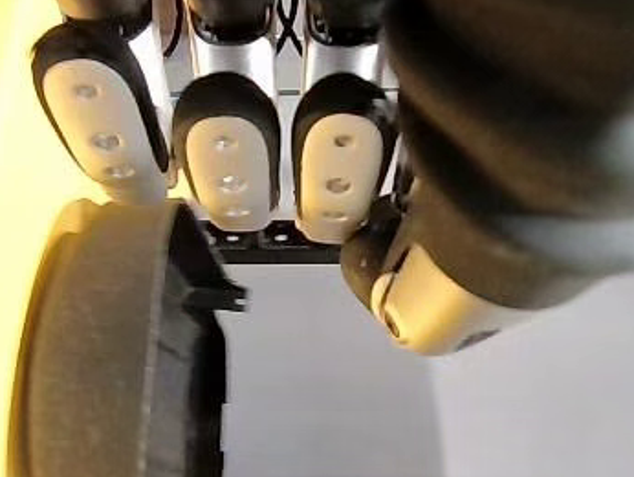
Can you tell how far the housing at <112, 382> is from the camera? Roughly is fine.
16 cm
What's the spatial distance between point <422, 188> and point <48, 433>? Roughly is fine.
14 cm
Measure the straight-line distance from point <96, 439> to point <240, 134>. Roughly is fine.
11 cm
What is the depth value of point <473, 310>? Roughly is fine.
9 cm
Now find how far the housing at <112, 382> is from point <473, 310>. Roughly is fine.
12 cm
